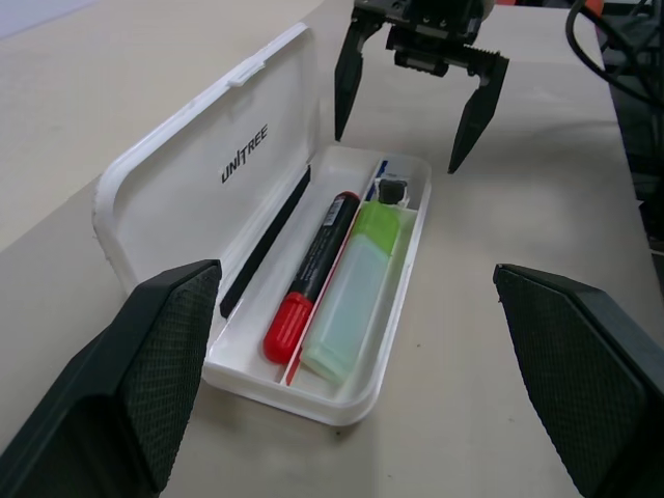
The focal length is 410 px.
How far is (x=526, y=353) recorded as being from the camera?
8.7cm

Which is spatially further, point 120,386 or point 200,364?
point 200,364

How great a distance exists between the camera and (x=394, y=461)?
0.531ft

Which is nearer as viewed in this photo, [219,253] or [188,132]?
[188,132]

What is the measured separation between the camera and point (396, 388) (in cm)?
18.4

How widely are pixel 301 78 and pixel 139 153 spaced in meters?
0.15

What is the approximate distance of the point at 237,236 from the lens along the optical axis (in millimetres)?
226

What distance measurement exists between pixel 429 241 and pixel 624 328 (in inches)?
7.33

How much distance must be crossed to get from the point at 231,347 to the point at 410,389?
8.8 cm

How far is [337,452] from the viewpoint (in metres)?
0.17

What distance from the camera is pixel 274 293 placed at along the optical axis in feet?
0.74

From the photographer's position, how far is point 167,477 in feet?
0.23

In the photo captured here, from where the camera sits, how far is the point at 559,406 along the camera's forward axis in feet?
0.24

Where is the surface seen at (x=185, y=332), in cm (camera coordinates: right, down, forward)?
(-2.8, 1.6, 7.9)

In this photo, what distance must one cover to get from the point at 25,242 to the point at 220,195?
0.16 metres

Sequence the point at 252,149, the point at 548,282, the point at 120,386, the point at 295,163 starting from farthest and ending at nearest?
1. the point at 295,163
2. the point at 252,149
3. the point at 548,282
4. the point at 120,386

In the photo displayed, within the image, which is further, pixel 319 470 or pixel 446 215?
pixel 446 215

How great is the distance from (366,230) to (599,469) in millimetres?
173

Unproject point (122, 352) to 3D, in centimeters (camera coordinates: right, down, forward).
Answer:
(-3.2, 1.6, 6.2)

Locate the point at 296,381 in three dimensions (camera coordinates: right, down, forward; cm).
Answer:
(-1.6, 5.9, 18.5)

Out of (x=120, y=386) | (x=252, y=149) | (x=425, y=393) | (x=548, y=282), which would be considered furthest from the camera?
(x=252, y=149)

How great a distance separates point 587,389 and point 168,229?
14.8 cm

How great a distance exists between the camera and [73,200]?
29.3 cm
